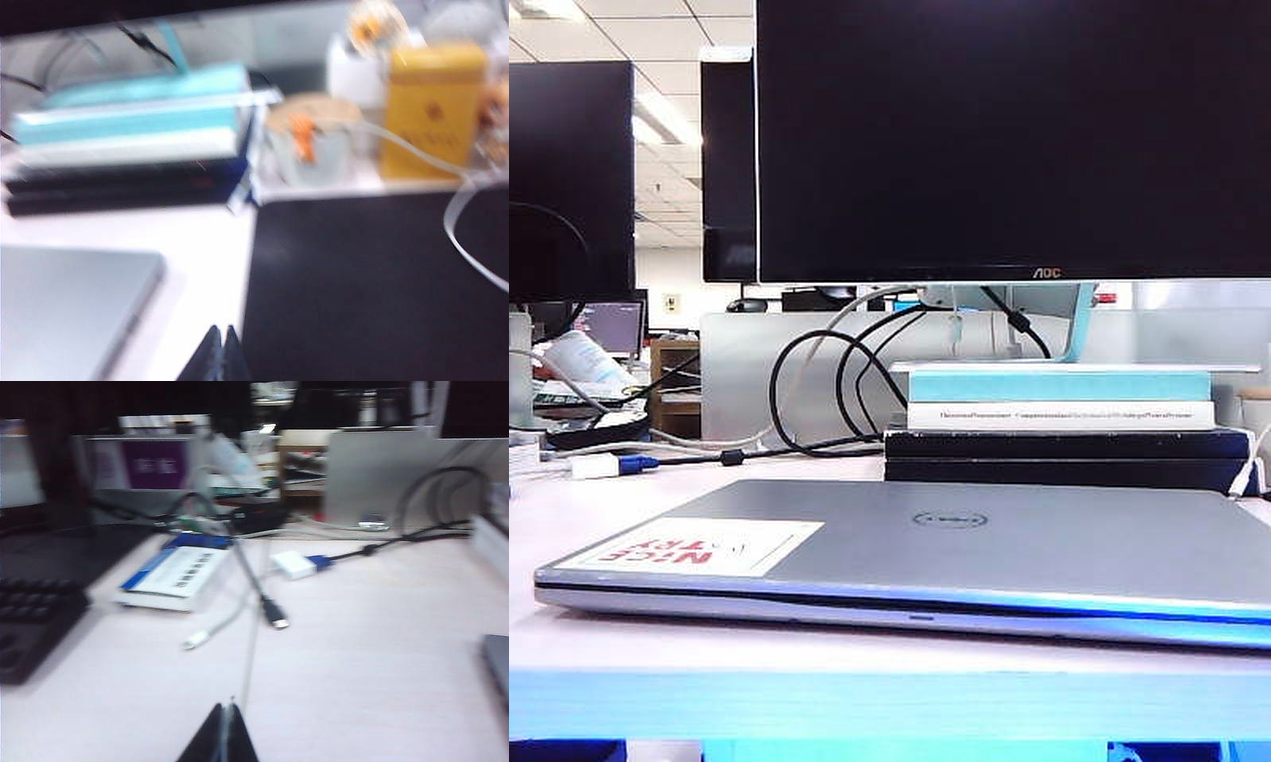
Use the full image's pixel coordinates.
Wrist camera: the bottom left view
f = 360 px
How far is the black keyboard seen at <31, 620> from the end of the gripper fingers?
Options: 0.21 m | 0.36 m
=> 0.36 m
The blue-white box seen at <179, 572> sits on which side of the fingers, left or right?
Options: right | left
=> left
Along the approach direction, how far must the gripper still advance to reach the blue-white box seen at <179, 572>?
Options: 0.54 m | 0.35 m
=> 0.35 m
